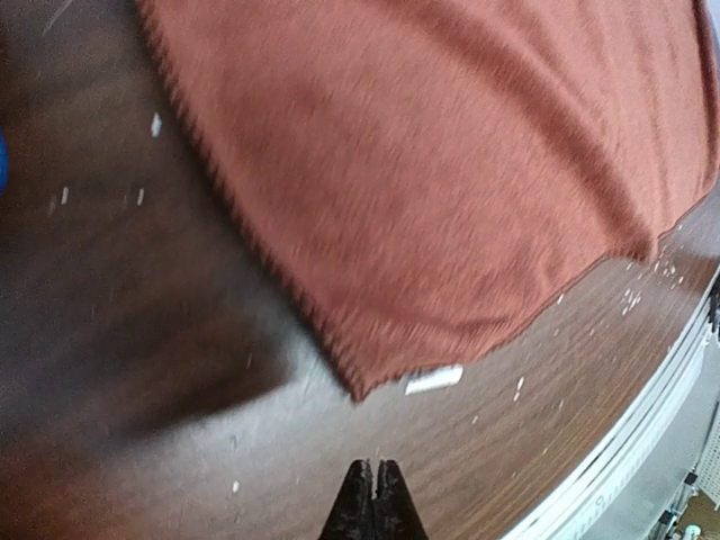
Work out how far the spot at (x=585, y=359) is from the spot at (x=657, y=216). (in centimeters) Roughly is fine. -> 13
Does the spot at (x=585, y=359) appear deeper in the image than the spot at (x=259, y=119)? -> Yep
Of the spot at (x=53, y=135) and the spot at (x=392, y=354), is the latter farther from the camera? -> Yep
Of the spot at (x=657, y=216) and the spot at (x=388, y=393), which has the smaller depth? -> spot at (x=388, y=393)
Estimate how far the spot at (x=259, y=119) lies from the spot at (x=392, y=354) in the physical scene. (in centimeters) Roughly is fine. -> 9
